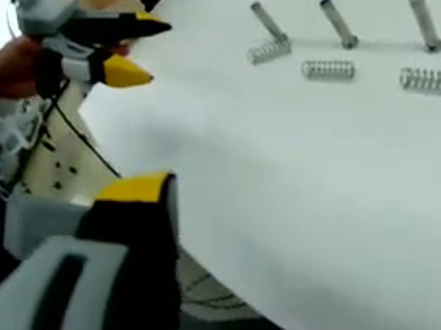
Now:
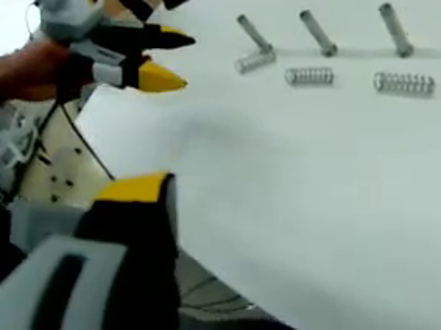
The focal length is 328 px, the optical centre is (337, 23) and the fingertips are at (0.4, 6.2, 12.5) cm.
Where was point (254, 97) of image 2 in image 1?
[267, 90]
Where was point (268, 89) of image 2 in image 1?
[283, 82]
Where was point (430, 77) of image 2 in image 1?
out of view
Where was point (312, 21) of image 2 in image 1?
[332, 9]
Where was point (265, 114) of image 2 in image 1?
[278, 108]
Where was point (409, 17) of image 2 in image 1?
[435, 9]
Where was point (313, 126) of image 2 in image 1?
[332, 124]
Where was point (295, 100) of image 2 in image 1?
[311, 94]
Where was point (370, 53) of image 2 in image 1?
[394, 47]
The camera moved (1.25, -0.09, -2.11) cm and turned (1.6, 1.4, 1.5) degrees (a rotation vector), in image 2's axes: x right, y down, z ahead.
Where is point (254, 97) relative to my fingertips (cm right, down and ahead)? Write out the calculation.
Match in image 1: (267, 90)
Lens distortion: small
Without the rotation = (267, 90) rotated by (-1.6, -1.4, -1.5) degrees = (260, 102)
Disparity in x = 260 - 254 = 6 px, too small to triangulate
Depth ≈ 34.9 cm
Right of the camera ≈ -9.1 cm
Down from the camera ≈ 8.2 cm
From the fingertips = (right, down, depth) - fingertips = (-9.1, 8.2, 34.9) - (0.4, 6.2, 12.5) = (-9.5, 2.0, 22.4) cm
If I closed now, would that point be between the fingertips? no
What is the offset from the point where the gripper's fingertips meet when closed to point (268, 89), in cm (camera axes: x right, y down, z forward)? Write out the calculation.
Match in image 1: (283, 82)
Lens distortion: small
Without the rotation = (283, 82) rotated by (-1.6, -1.4, -1.5) degrees = (276, 93)
Disparity in x = 276 - 268 = 8 px, too small to triangulate
Depth ≈ 34.9 cm
Right of the camera ≈ -7.5 cm
Down from the camera ≈ 7.3 cm
From the fingertips = (right, down, depth) - fingertips = (-7.5, 7.3, 34.9) - (0.4, 6.2, 12.5) = (-7.9, 1.1, 22.4) cm
If I closed now, would that point be between the fingertips? no
